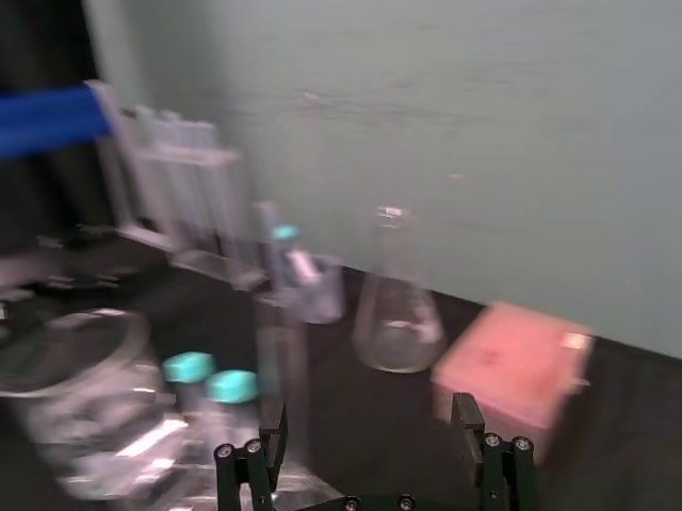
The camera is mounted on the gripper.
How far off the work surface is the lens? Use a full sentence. The camera is 11.2 inches above the work surface.
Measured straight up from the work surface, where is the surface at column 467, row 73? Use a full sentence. Measured up from the work surface, the surface at column 467, row 73 is at 9.2 inches.
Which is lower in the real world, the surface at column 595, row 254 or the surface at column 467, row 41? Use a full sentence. Of the surface at column 595, row 254 and the surface at column 467, row 41, the surface at column 595, row 254 is lower.
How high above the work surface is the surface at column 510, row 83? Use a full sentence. Relative to the work surface, the height of the surface at column 510, row 83 is 8.9 inches.
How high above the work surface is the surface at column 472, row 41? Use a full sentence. The surface at column 472, row 41 is 10.8 inches above the work surface.
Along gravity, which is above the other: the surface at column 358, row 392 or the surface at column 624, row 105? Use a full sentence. The one that's higher is the surface at column 624, row 105.
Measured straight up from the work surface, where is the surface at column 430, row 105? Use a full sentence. Measured up from the work surface, the surface at column 430, row 105 is at 7.3 inches.
